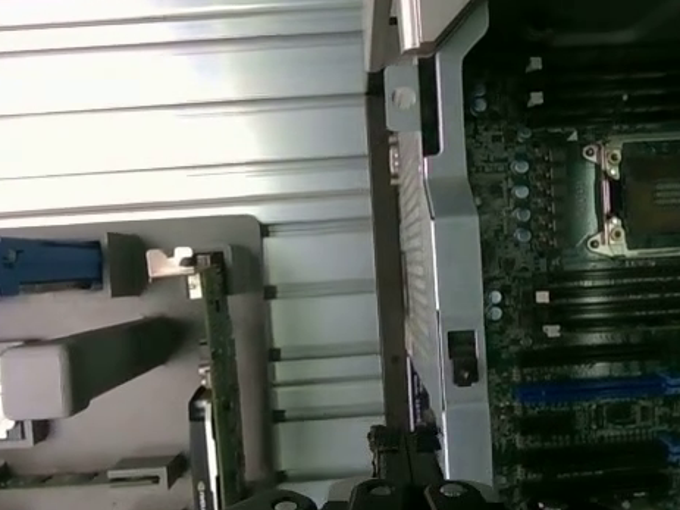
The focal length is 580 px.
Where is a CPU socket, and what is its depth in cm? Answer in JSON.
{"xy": [666, 193], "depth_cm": 35.1}
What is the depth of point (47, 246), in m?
0.271
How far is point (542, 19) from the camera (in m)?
0.312
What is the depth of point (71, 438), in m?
0.363
